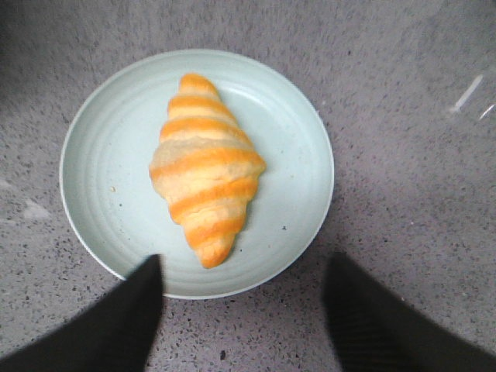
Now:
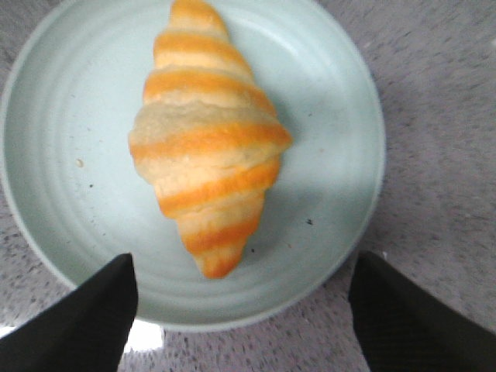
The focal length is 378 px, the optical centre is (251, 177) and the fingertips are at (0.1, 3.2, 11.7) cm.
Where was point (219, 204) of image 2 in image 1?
[211, 206]
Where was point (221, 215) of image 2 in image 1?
[213, 214]
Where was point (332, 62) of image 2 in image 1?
[296, 114]
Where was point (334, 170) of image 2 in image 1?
[301, 190]
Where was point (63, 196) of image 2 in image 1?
[101, 212]
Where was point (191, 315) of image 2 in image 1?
[193, 292]
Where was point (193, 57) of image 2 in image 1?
[194, 110]
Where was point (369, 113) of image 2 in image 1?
[324, 147]
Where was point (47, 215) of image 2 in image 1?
[89, 224]
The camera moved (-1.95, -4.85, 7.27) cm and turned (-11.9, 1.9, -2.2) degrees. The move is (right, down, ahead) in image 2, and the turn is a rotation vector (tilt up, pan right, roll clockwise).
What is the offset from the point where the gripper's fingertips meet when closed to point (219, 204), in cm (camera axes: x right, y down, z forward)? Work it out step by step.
In image 1: (211, 206)
Lens distortion: small
Corrected for the turn = (211, 206) rotated by (11.9, -1.9, 2.2) degrees = (198, 125)
Disparity in y = 125 − 204 = -79 px
Pixels from centre = 125 − 177 = -52 px
Depth = (focal length × move down − pixels from centre × move ahead) ÷ disparity = (378 × (-4.85) − (-52) × 7.27) ÷ (-79) = (-1833.3 − (-378.04)) ÷ (-79) = -1455.26 ÷ (-79) = 18.4 cm
Right of the camera = (x − centre x) × depth ÷ focal length = (219 − 251) × 18.4 ÷ 378 = -1.6 cm
Down from the camera = (y − centre y) × depth ÷ focal length = (204 − 177) × 18.4 ÷ 378 = 1.3 cm
Offset = (right, down, depth) − fingertips = (-1.6, 1.3, 18.4) − (0.1, 3.2, 11.7) = (-1.7, -1.9, 6.7) cm
Between the fingers? no
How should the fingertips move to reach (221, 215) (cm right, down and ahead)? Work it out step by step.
In image 1: (213, 214)
Lens distortion: small
Corrected for the turn = (213, 214) rotated by (11.9, -1.9, 2.2) degrees = (200, 133)
Disparity in y = 133 − 215 = -82 px
Pixels from centre = 133 − 177 = -44 px
Depth = (focal length × move down − pixels from centre × move ahead) ÷ disparity = (378 × (-4.85) − (-44) × 7.27) ÷ (-82) = (-1833.3 − (-319.88)) ÷ (-82) = -1513.42 ÷ (-82) = 18.5 cm
Right of the camera = (x − centre x) × depth ÷ focal length = (221 − 251) × 18.5 ÷ 378 = -1.5 cm
Down from the camera = (y − centre y) × depth ÷ focal length = (215 − 177) × 18.5 ÷ 378 = 1.9 cm
Offset = (right, down, depth) − fingertips = (-1.5, 1.9, 18.5) − (0.1, 3.2, 11.7) = (-1.6, -1.3, 6.8) cm
Between the fingers? no
